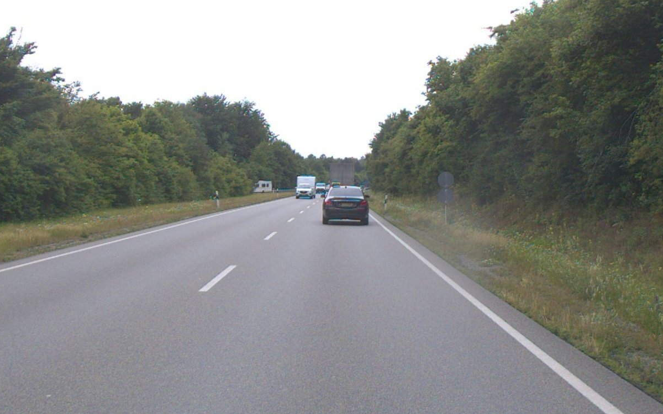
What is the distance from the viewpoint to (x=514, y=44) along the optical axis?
32064mm

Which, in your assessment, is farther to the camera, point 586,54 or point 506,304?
point 586,54

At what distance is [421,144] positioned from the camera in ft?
232

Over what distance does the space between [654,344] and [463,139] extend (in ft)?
129

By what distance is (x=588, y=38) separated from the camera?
2090cm

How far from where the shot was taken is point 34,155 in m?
46.1

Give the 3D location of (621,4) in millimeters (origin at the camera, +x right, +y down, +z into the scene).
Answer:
(6707, -4461, 20374)

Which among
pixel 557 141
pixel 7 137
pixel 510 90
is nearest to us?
pixel 557 141

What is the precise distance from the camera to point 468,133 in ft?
146

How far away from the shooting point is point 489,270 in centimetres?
1569

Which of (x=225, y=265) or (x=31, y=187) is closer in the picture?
(x=225, y=265)

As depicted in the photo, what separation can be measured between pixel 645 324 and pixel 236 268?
25.8ft

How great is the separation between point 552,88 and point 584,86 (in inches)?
48.0

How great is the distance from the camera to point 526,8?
33442 millimetres

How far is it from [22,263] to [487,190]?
28.7m

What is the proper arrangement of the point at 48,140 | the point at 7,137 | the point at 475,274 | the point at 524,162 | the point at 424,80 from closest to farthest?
the point at 475,274
the point at 524,162
the point at 7,137
the point at 48,140
the point at 424,80

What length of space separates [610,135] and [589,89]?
12.9 ft

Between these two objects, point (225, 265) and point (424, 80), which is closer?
point (225, 265)

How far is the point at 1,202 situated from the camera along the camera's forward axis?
40.4 metres

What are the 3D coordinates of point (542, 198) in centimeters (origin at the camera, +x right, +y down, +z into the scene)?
(723, -28, 3034)

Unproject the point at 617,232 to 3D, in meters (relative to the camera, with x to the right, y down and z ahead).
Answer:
(7.11, 0.59, 22.07)

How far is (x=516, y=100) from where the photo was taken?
108ft

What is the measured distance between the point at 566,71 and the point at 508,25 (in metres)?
14.3
